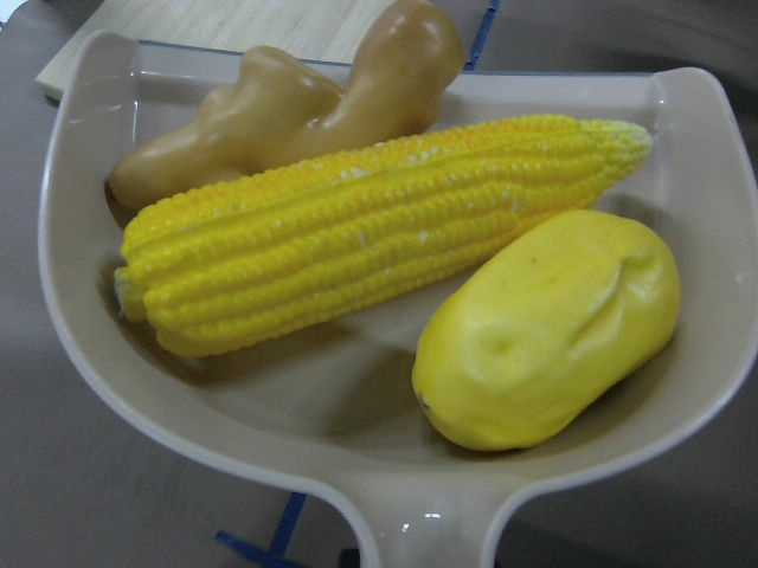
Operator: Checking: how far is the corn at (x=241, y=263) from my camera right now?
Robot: 16.4 cm
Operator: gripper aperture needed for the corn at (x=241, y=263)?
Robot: 4.9 cm
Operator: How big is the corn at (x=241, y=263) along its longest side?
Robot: 19.3 cm
